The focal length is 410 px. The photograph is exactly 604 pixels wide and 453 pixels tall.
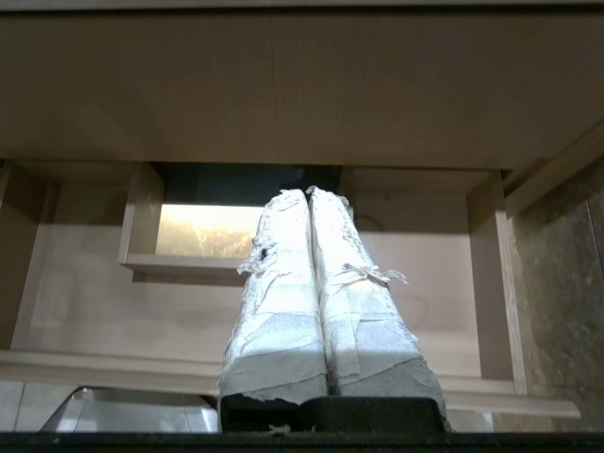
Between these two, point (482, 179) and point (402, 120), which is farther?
point (482, 179)

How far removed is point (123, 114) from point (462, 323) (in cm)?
65.5

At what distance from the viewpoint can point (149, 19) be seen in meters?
0.359

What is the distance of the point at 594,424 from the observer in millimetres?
632

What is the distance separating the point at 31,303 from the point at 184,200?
350mm

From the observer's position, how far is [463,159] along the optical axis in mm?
628

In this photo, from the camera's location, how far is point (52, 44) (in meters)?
0.387

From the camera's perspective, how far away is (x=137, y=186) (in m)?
0.700

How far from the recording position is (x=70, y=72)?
1.406 feet

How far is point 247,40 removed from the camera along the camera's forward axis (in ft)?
1.268

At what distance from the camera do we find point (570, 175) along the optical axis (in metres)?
0.671

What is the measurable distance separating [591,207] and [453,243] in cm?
22.0

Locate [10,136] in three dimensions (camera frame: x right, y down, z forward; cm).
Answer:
(-42.7, -13.2, 56.3)

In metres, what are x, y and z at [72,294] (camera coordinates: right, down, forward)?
(-0.437, 0.130, 0.739)

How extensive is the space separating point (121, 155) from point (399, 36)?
449 mm

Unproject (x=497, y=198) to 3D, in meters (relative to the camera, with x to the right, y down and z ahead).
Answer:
(0.330, -0.047, 0.713)

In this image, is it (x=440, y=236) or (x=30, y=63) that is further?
(x=440, y=236)

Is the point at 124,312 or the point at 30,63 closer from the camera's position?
the point at 30,63

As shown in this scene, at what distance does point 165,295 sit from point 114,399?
20.2 centimetres

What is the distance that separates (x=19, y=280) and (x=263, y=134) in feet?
1.838

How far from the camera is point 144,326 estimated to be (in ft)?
2.381
